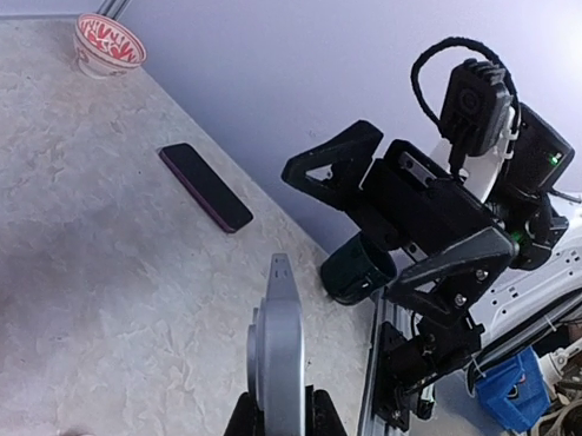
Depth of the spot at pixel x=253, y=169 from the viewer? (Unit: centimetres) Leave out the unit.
74.6
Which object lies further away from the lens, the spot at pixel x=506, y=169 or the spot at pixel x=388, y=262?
spot at pixel x=388, y=262
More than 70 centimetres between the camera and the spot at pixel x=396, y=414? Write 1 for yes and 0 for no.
0
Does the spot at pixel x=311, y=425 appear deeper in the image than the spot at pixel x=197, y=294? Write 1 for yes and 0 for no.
0
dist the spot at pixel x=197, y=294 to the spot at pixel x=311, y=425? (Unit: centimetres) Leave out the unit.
35.5
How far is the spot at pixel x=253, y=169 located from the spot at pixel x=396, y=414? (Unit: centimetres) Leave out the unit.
47.4
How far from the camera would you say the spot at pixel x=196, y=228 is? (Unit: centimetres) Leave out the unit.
48.2
